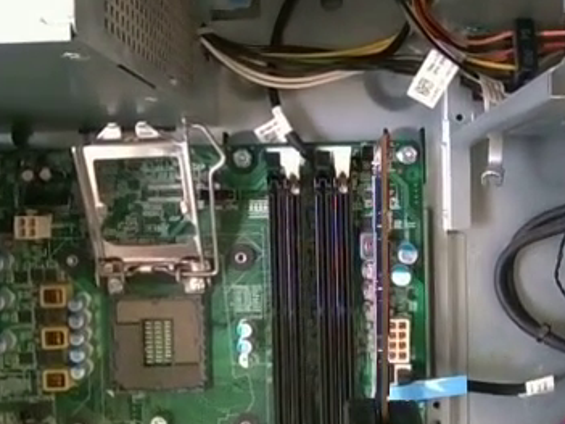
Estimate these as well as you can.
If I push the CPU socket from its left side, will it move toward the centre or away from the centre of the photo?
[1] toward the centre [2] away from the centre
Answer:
1
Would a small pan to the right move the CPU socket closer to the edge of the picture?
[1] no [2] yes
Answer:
2
